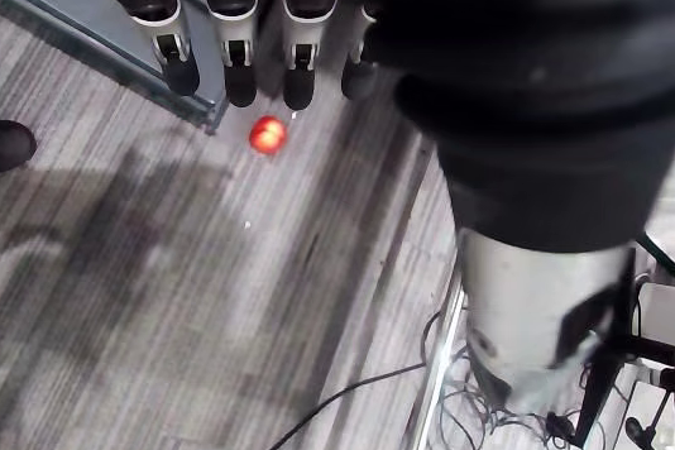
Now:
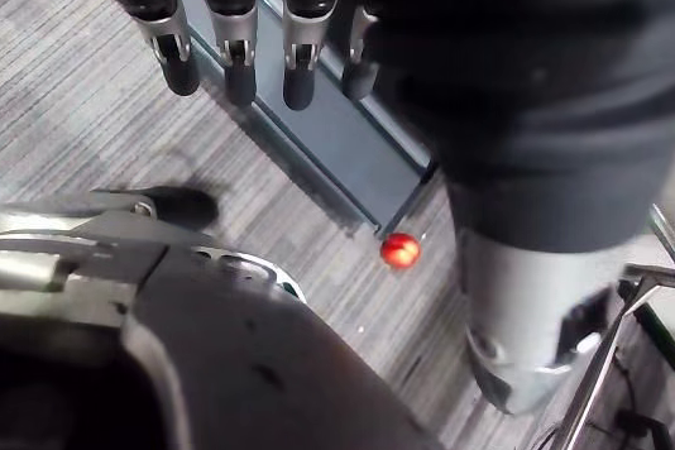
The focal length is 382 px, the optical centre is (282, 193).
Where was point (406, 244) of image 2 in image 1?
[268, 125]
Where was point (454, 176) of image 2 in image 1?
on the gripper
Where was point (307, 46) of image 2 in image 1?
on the gripper
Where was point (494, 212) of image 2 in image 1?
on the gripper
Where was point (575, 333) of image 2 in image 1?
on the gripper
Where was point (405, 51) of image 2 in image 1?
on the gripper
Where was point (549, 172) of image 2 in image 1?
on the gripper
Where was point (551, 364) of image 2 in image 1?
on the gripper
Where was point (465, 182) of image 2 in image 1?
on the gripper
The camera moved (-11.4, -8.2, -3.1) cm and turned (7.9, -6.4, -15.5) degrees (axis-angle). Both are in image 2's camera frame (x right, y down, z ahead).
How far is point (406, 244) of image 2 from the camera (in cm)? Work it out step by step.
In image 1: (268, 125)
Lens distortion: small
With the camera's turn undone = (268, 125) rotated by (-7.9, 6.4, 15.5) degrees = (322, 182)
Disparity in x = 322 − 406 = -84 px
Pixels from centre = 322 − 282 = 40 px
Depth = (focal length × move right − pixels from centre × move ahead) ÷ disparity = (382 × (-11.4) − 40 × (-3.1)) ÷ (-84) = (-4354.8 − (-124)) ÷ (-84) = -4230.8 ÷ (-84) = 50.4 cm
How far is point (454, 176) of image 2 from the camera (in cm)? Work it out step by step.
In image 1: it moves with the camera, so can't triangulate
Estimated depth ≈ 7.5 cm
